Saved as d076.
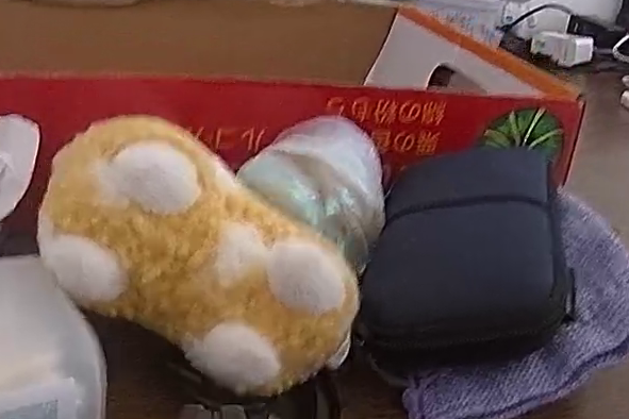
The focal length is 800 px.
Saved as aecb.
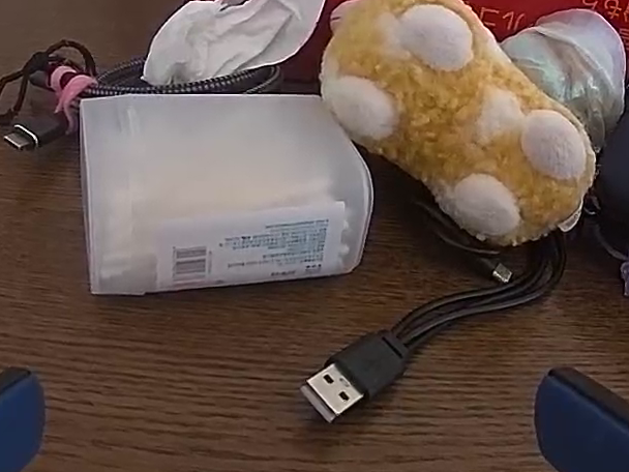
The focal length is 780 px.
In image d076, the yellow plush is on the left.
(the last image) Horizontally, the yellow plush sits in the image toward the right.
